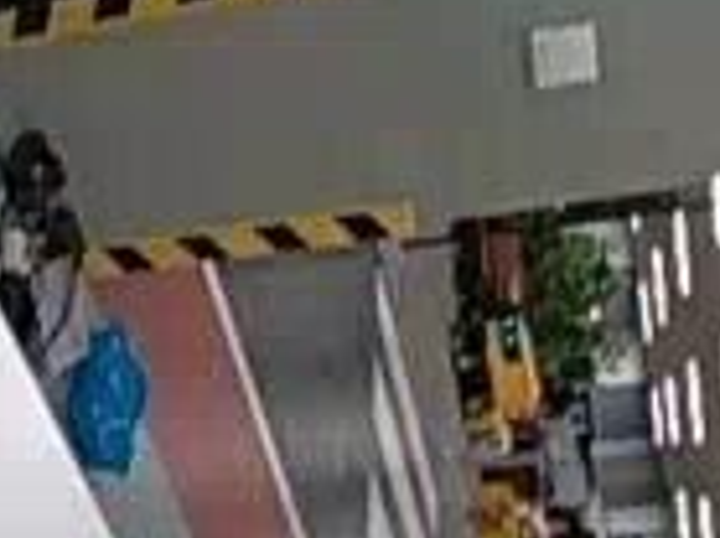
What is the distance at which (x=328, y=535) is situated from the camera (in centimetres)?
509.6

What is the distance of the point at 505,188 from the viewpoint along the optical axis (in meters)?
2.442

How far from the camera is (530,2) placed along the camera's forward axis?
7.267 ft

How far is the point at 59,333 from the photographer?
2366mm

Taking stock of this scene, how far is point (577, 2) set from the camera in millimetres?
2214

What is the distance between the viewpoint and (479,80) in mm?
2309

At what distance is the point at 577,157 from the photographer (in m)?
2.398

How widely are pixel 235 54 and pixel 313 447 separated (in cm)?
296.9

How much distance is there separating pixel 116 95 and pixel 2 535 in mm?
1786

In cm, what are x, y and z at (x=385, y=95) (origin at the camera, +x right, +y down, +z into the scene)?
(4.7, -36.0, 233.7)

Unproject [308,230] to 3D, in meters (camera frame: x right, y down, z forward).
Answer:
(-0.123, -0.089, 2.537)

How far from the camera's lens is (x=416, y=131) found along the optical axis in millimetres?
2382

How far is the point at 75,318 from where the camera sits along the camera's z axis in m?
2.468

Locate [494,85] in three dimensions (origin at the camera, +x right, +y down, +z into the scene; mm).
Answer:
(263, -374, 2313)
